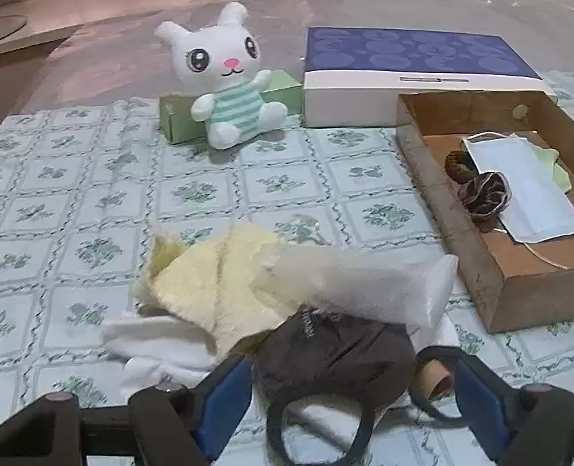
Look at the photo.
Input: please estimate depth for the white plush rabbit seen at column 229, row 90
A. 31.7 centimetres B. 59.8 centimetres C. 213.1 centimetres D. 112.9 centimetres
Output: B
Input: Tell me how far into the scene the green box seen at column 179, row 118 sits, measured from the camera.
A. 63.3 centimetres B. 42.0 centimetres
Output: A
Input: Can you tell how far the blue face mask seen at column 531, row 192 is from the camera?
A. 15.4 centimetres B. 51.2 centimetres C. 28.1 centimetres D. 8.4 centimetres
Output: B
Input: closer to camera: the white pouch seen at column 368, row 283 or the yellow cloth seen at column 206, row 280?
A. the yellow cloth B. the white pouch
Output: B
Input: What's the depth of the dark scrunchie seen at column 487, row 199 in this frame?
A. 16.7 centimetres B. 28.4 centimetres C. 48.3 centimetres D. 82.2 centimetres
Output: C
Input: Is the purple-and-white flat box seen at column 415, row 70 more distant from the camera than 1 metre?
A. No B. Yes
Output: A
